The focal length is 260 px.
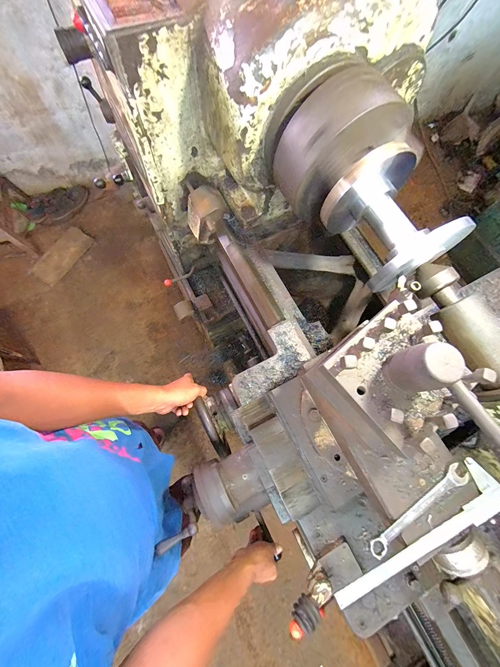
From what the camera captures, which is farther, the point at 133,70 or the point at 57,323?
the point at 57,323

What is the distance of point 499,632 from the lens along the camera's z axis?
1.378ft

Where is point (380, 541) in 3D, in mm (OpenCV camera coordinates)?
(181, 287, 362)

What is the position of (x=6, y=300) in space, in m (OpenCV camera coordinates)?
(-1.508, -0.207, 1.621)

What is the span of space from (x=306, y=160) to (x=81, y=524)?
1.829ft

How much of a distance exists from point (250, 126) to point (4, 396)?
0.564 metres

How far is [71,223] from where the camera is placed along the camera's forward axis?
1776mm

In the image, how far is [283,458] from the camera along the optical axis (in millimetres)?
482

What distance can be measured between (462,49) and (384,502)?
2.652 metres

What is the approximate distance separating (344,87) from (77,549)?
657mm

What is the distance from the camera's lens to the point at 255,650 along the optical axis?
3.657 ft

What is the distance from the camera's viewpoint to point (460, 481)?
0.392 meters

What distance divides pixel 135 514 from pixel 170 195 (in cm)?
71.9

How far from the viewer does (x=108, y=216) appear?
5.684 feet

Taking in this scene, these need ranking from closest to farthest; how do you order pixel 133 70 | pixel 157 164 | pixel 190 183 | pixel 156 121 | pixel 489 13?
pixel 133 70 < pixel 156 121 < pixel 157 164 < pixel 190 183 < pixel 489 13

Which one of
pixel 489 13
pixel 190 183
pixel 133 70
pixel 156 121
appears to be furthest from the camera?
pixel 489 13

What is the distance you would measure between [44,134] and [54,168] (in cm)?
19.4

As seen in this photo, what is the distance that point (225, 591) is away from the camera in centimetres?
45.5

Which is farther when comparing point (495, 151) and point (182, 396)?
point (495, 151)

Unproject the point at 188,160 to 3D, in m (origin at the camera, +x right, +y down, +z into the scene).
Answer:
(-0.150, -0.422, 0.641)

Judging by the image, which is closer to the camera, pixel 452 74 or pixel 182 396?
pixel 182 396

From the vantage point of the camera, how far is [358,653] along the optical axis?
1.119 m

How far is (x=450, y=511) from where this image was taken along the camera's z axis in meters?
0.379
